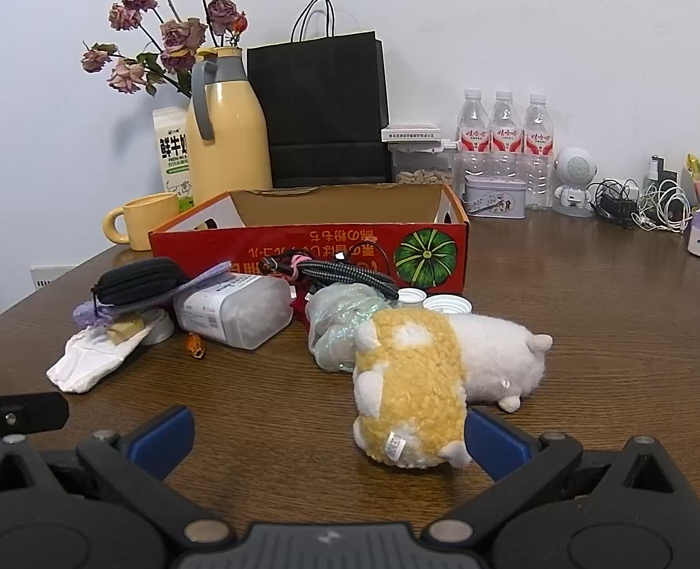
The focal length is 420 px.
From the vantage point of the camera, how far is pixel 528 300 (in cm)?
37.6

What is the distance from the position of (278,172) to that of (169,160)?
0.213m

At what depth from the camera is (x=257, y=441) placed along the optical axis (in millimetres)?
223

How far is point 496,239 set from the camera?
1.845ft

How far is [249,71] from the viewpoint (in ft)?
2.287

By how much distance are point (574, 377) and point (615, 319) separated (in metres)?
0.120

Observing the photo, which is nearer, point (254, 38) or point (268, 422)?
point (268, 422)

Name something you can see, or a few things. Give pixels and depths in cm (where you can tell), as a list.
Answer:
- clear plastic jar (233, 314)
- yellow-and-white plush toy (414, 389): 18.3 cm
- dark zip pouch (138, 280): 28.2 cm
- braided cable (347, 272)
- glittery bag (339, 325): 27.4 cm
- red cardboard box (330, 238): 38.5 cm

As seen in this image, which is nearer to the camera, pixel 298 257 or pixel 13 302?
pixel 298 257

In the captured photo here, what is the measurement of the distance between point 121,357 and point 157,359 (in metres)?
0.030

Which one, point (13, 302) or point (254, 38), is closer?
point (254, 38)

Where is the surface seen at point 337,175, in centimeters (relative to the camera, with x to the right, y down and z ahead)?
(-2.1, -19.7, 73.1)

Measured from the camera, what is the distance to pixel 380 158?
0.701 m

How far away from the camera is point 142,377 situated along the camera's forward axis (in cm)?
28.4

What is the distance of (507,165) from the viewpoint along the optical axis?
71.9 centimetres

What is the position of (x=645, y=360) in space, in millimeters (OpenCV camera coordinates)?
(239, 56, 268)

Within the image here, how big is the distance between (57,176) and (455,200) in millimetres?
1140

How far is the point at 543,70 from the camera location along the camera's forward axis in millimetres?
676
